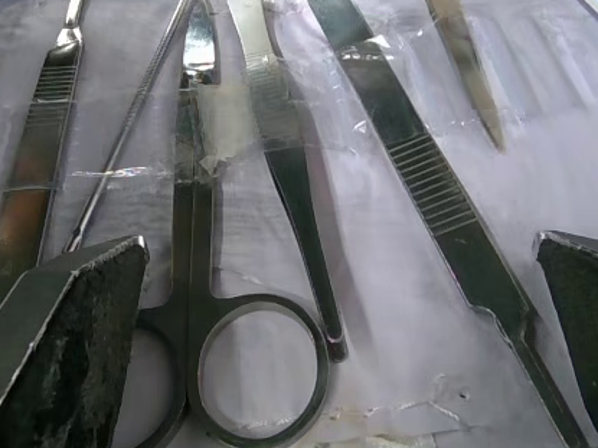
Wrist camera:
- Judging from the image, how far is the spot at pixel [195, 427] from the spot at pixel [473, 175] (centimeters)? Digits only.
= 6.8
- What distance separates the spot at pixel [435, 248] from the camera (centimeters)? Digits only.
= 10.1
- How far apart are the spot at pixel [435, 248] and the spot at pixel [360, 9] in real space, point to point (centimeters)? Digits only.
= 7.6
